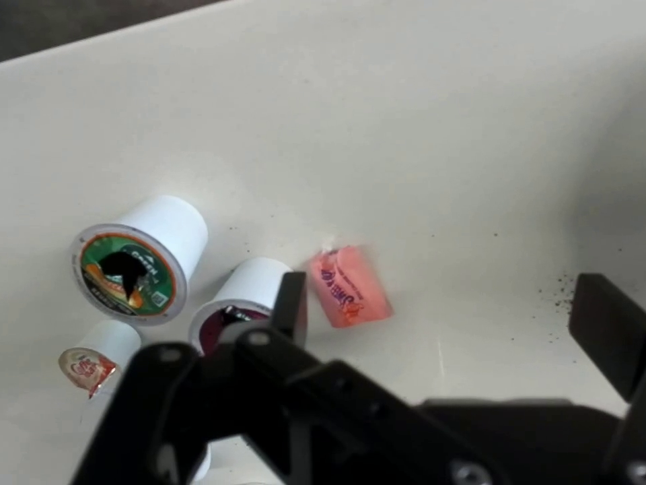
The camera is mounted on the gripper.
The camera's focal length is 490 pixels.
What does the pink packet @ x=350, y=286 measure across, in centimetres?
3.2 centimetres, roughly.
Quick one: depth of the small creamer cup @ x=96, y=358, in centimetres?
25.1 centimetres.
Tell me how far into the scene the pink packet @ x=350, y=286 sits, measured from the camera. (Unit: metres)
Somewhere near 0.241 metres.
